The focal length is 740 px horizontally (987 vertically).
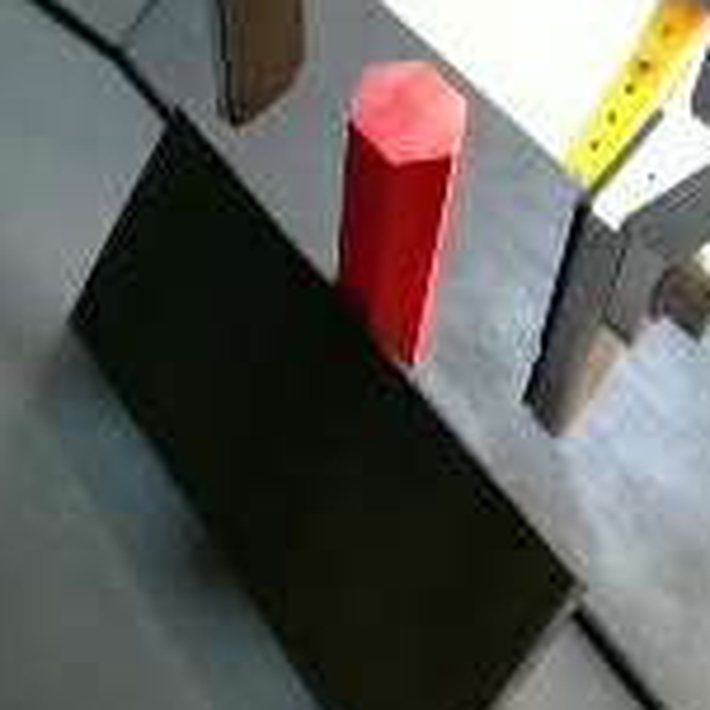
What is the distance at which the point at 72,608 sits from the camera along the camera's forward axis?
11.3 centimetres

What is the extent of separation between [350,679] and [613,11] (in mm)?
566

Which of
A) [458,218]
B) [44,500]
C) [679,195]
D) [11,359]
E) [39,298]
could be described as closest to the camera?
[679,195]

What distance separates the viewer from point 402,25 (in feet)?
1.838

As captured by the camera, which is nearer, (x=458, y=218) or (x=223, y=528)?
(x=223, y=528)

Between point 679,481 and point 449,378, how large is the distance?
0.417 feet

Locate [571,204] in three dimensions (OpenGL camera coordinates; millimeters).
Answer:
(142, 74, -484)

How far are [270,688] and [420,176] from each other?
7.6 centimetres

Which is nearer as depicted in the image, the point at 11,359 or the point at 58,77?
the point at 11,359

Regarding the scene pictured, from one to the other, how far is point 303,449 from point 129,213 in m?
0.064

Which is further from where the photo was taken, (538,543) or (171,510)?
(171,510)

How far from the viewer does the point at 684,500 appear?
1.252ft

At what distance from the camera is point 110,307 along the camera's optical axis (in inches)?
6.97

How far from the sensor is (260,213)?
6.35 inches

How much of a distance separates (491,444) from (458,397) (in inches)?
1.04

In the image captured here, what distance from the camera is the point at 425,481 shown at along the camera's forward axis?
141 mm

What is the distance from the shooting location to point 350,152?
13.6 centimetres

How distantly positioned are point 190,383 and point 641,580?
27.1 cm

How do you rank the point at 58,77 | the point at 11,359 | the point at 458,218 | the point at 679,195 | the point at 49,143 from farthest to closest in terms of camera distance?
the point at 458,218
the point at 58,77
the point at 49,143
the point at 11,359
the point at 679,195

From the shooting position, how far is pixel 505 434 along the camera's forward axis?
0.387 meters

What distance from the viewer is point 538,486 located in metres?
0.374

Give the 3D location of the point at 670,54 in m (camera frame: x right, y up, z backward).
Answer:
(0.228, 0.163, -0.533)

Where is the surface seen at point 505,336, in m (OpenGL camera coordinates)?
(0.085, 0.008, -0.420)
